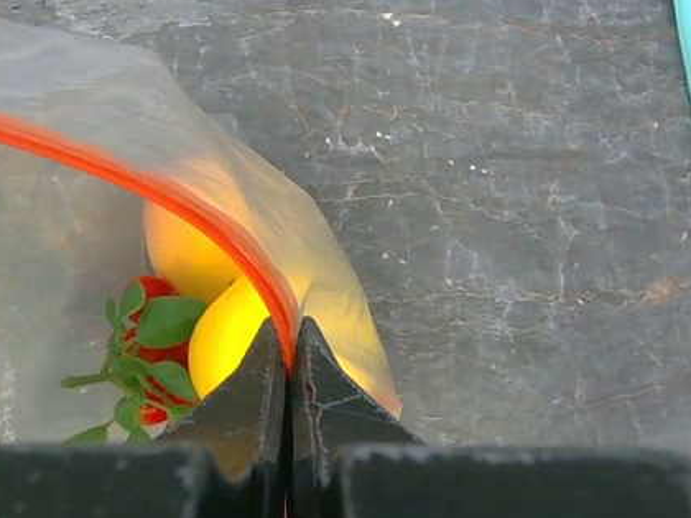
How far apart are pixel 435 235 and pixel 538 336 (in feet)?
0.278

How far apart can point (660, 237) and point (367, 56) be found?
21.1 centimetres

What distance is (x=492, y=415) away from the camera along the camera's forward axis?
1.242 ft

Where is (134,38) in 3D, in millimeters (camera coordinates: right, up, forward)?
(-131, 137, 387)

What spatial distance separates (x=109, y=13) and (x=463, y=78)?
0.225m

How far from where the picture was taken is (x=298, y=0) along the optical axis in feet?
1.319

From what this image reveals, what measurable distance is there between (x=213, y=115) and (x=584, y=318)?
0.254m

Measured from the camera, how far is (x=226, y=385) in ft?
0.330

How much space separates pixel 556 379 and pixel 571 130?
15.3cm

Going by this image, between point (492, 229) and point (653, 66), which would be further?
point (653, 66)

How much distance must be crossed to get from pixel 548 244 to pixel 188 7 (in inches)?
10.48

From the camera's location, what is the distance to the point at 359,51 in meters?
0.402

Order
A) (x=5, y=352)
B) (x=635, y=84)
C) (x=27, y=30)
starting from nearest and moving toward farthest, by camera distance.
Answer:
(x=5, y=352) → (x=27, y=30) → (x=635, y=84)

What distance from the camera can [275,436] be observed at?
84mm

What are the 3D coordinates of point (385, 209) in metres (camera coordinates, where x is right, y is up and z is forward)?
(0.023, 0.030, 0.389)

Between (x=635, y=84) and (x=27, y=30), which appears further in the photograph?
(x=635, y=84)

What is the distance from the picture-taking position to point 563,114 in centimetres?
41.0

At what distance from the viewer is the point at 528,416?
0.381 meters

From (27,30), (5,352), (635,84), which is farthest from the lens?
(635,84)

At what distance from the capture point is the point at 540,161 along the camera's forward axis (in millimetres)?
404

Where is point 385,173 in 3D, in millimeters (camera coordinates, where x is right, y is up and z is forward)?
(24, 52, 392)

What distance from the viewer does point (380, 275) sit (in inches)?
15.07
